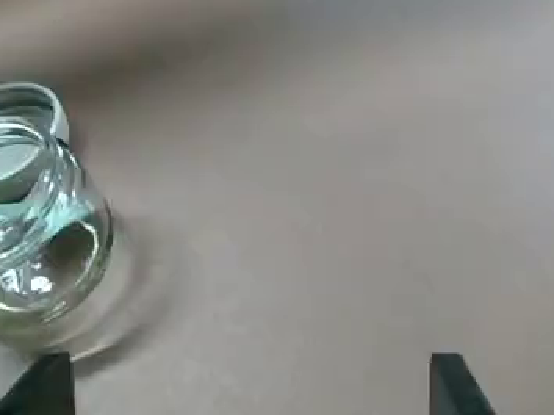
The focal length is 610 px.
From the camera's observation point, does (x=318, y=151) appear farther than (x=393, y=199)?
Yes

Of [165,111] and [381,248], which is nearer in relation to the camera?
[381,248]

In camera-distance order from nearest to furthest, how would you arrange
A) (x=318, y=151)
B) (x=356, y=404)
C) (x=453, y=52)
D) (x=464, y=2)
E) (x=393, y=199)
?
(x=356, y=404) → (x=393, y=199) → (x=318, y=151) → (x=453, y=52) → (x=464, y=2)

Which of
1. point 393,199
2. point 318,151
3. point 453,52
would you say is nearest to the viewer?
point 393,199

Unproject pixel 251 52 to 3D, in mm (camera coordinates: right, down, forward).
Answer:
(-17, -101, 388)

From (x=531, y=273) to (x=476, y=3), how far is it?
0.196m

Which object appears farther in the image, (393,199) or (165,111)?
(165,111)

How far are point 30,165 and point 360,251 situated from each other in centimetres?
18.1

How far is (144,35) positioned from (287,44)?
0.105 metres

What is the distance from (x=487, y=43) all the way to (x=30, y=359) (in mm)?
302

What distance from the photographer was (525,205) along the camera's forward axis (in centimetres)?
29.0

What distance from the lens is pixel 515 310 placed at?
0.262 meters

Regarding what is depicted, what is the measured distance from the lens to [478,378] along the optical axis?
249mm

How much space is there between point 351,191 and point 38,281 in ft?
0.502

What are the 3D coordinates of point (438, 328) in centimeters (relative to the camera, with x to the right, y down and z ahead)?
(6.9, 5.1, 26.3)

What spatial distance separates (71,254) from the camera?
28.3 cm

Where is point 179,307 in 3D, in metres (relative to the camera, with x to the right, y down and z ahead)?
(-0.045, 0.046, 0.288)

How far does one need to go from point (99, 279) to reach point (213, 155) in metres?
0.091

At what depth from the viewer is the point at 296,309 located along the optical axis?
27.8cm

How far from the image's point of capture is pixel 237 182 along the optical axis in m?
0.326

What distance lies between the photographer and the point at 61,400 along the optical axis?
0.449ft

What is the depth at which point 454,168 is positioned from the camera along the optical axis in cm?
30.9

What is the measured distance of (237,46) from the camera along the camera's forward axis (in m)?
0.394
